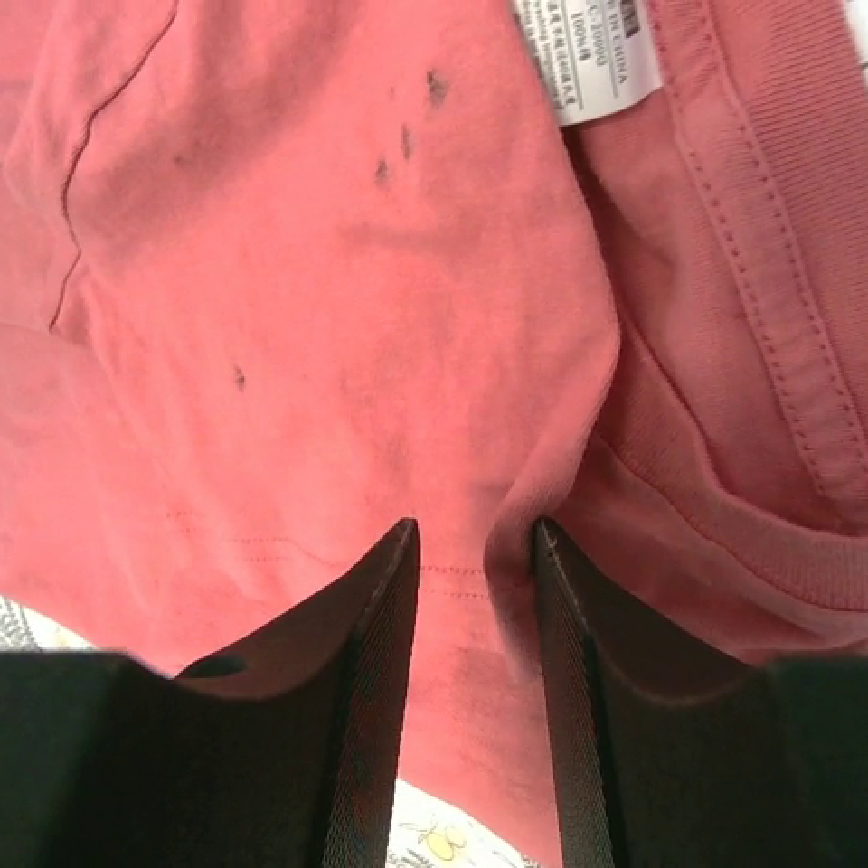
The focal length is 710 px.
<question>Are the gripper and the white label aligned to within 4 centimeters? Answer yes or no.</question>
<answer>No.</answer>
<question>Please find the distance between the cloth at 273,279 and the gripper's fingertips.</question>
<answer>9 centimeters.</answer>
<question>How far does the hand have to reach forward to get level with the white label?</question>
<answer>4 centimeters.</answer>
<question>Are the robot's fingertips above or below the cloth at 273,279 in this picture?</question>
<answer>Below.</answer>
